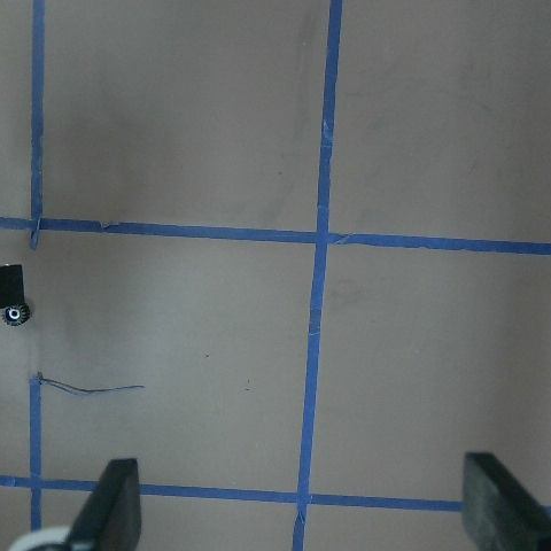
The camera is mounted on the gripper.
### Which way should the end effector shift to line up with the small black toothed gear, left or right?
left

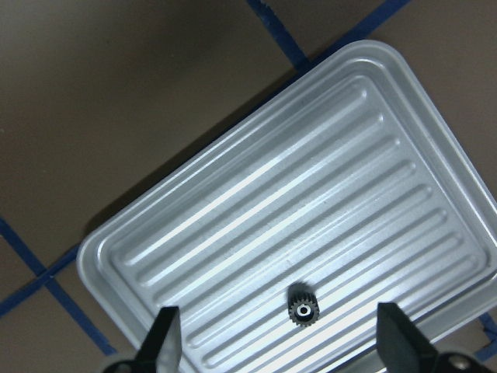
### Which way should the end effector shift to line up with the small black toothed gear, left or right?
right

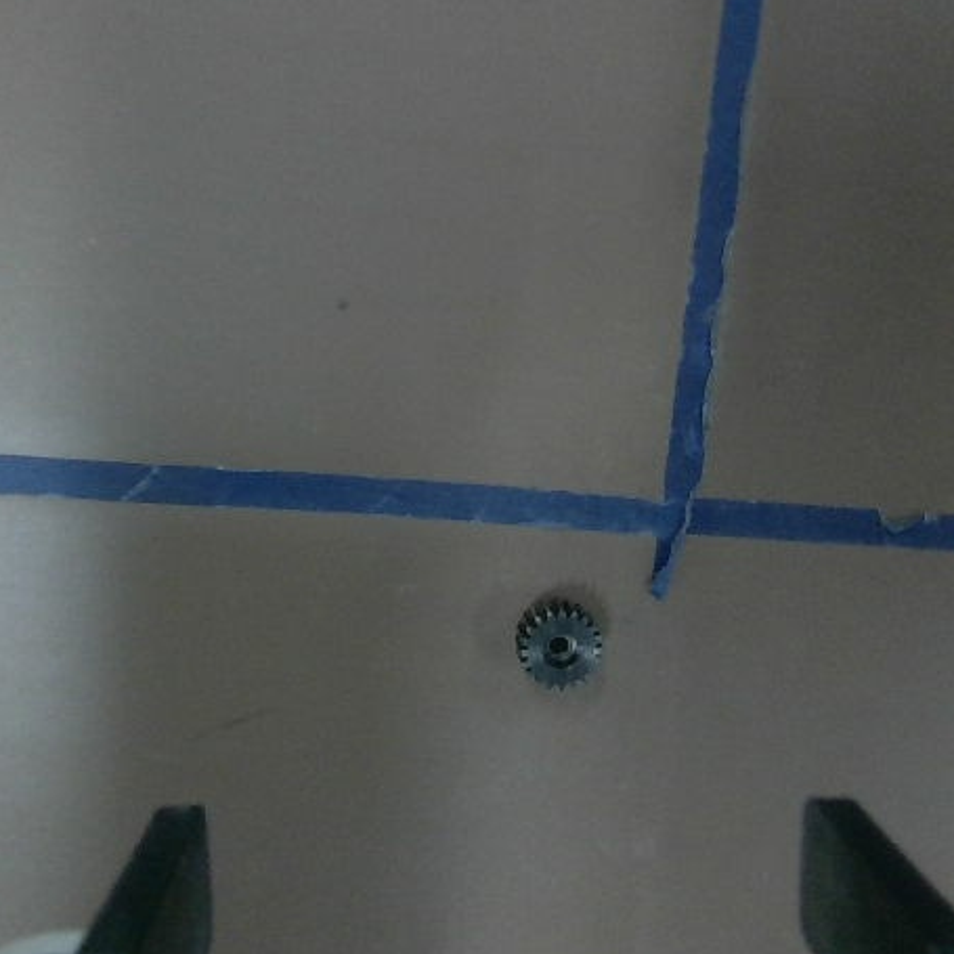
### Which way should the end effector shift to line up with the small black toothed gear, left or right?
right

